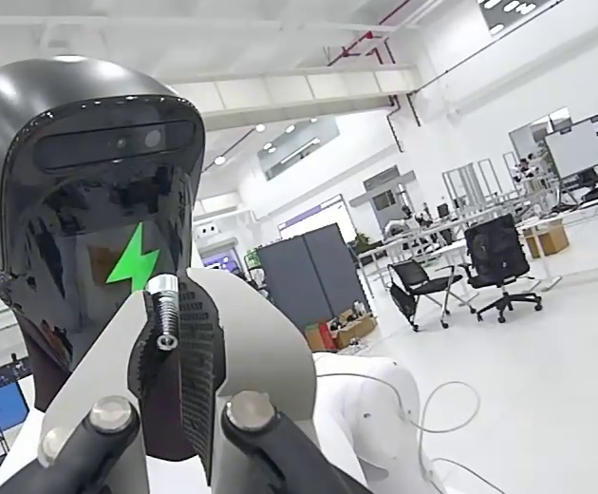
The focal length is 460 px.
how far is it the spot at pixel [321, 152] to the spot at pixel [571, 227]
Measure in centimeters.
357.2
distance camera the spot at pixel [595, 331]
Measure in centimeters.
378.6
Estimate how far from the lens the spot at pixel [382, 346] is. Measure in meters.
5.296
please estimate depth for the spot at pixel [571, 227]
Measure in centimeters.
572.9
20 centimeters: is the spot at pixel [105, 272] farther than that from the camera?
yes
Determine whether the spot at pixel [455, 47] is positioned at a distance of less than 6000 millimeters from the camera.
no
